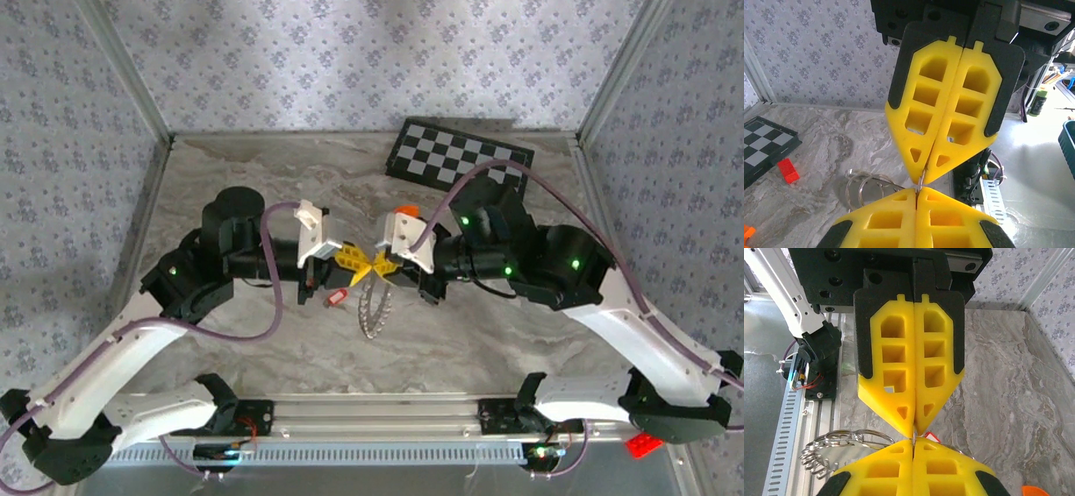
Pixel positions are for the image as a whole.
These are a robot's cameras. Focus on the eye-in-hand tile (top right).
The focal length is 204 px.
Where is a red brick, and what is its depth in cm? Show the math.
Position in the image: (788, 171)
Opposite edges: (781, 160), (794, 181)
Span in the image = √((794 - 781)² + (181 - 160)²) = 25 px
True span ≈ 6.7 cm
Distance = focal length × true span / span in the image = 204 × 6.7 / 25 = 54.7 cm
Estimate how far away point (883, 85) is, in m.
0.780
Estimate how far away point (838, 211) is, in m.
0.466
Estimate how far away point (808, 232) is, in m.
0.428
